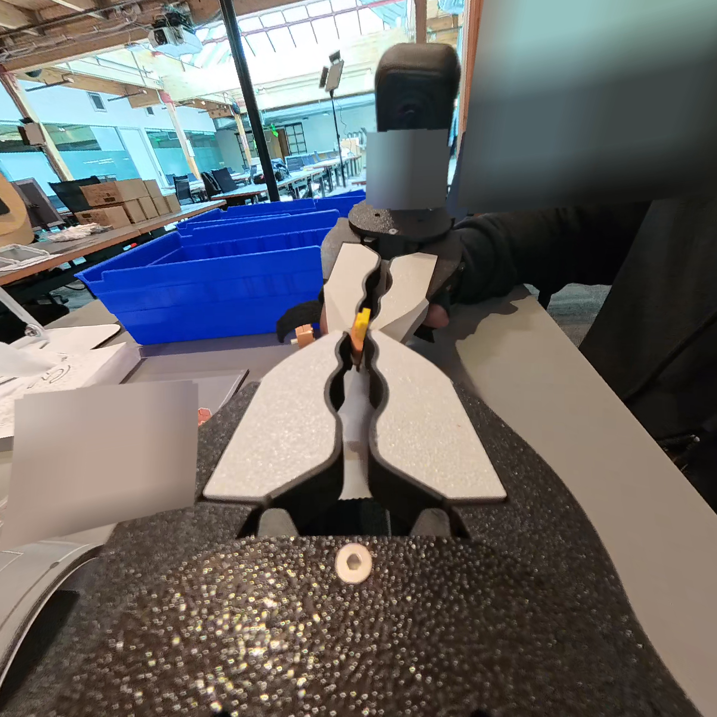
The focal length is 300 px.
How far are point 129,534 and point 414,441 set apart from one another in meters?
0.06

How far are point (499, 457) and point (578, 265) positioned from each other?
1.214ft

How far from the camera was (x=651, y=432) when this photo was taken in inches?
8.89

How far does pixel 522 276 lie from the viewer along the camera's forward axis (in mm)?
365

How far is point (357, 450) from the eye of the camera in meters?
0.22

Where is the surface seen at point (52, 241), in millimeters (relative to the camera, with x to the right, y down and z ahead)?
(-1956, -745, 1920)

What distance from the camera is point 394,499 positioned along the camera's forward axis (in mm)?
71

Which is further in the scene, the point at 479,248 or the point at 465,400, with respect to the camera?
the point at 479,248

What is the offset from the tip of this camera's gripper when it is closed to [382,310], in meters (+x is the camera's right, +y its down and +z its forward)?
(0.014, -0.016, 0.022)

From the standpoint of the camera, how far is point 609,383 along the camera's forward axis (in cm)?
27.4

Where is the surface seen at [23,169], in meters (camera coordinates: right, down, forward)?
(-5.015, -2.828, 4.506)

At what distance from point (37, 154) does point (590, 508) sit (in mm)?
7463

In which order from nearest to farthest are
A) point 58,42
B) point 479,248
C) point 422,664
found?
point 422,664 → point 479,248 → point 58,42

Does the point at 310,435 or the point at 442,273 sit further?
the point at 442,273

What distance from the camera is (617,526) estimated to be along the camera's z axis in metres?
0.16

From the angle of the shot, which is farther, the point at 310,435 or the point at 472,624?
the point at 310,435

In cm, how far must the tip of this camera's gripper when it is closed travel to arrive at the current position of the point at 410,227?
10.5

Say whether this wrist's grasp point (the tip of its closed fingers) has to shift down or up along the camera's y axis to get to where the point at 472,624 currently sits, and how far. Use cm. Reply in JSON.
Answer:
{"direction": "down", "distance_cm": 4.8}

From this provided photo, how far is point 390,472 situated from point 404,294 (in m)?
0.12

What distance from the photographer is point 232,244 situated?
1.656ft

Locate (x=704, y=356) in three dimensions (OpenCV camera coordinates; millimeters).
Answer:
(229, -1, 199)

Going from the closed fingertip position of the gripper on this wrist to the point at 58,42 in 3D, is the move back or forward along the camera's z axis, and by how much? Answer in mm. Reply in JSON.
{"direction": "forward", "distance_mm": 4245}

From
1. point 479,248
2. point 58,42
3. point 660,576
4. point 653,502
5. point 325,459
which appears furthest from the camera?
point 58,42

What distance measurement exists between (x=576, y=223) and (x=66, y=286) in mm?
4448

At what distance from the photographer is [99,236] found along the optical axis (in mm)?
1897

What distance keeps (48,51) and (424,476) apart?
25.751ft

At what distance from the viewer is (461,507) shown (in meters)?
0.06
